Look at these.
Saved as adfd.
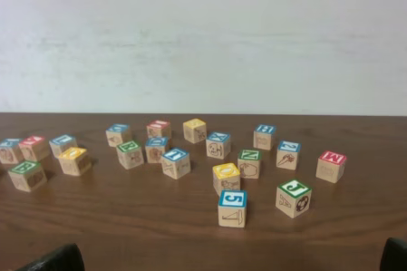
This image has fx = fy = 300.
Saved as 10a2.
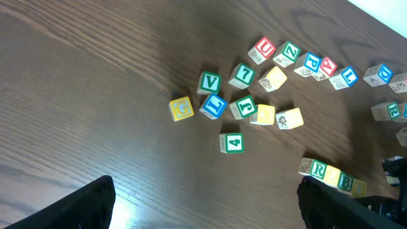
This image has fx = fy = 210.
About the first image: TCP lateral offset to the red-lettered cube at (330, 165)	Right by 139 millimeters.
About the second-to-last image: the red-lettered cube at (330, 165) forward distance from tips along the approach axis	291 millimeters.
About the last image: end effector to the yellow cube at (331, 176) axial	205 millimeters.
